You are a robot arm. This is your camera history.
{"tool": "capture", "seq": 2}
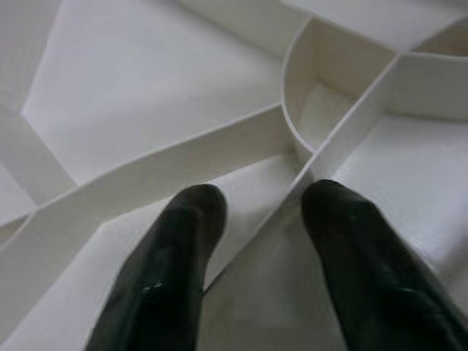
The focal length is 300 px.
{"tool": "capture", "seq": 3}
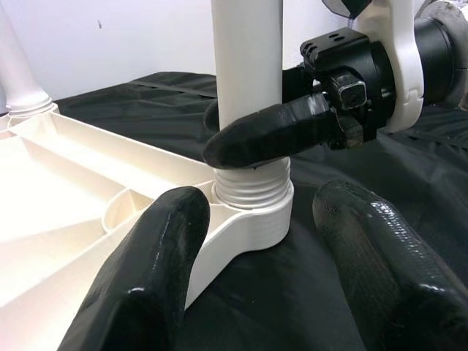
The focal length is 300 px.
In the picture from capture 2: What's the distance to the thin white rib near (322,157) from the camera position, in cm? approx. 11.3 centimetres
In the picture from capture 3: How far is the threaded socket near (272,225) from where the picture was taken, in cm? approx. 18.6 centimetres
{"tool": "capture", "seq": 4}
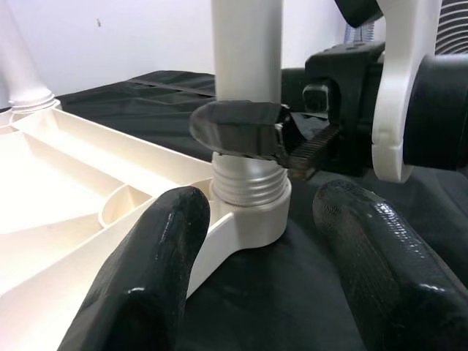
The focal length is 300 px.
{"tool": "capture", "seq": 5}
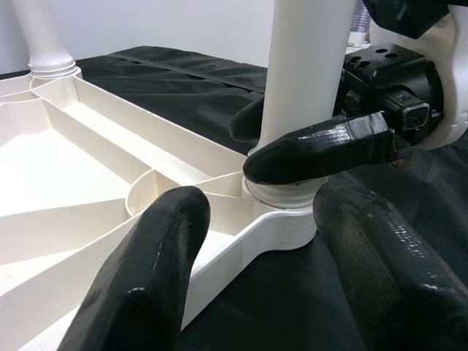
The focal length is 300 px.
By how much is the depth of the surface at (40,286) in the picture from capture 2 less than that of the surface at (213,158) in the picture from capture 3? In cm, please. 3.5 centimetres
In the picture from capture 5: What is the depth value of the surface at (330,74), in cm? approx. 13.5 centimetres
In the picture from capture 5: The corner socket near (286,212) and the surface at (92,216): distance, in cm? approx. 11.5 centimetres
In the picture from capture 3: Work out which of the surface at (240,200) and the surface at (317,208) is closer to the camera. the surface at (317,208)
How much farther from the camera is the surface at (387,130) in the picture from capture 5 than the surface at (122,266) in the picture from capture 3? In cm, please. 7.2 centimetres
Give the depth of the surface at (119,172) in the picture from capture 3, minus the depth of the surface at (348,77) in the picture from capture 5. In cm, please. 10.0 centimetres
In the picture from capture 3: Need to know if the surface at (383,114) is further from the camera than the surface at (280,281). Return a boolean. false
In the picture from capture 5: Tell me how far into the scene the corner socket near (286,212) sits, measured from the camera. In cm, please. approx. 16.3 centimetres
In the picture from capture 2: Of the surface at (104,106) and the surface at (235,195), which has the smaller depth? the surface at (235,195)
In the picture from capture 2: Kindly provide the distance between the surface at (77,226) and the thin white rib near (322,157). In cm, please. approx. 11.1 centimetres
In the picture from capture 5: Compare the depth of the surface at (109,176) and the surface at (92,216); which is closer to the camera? the surface at (92,216)
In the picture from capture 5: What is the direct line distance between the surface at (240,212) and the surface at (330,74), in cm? approx. 9.2 centimetres
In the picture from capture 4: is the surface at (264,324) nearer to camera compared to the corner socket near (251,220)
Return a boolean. true
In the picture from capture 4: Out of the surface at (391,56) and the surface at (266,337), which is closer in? the surface at (391,56)
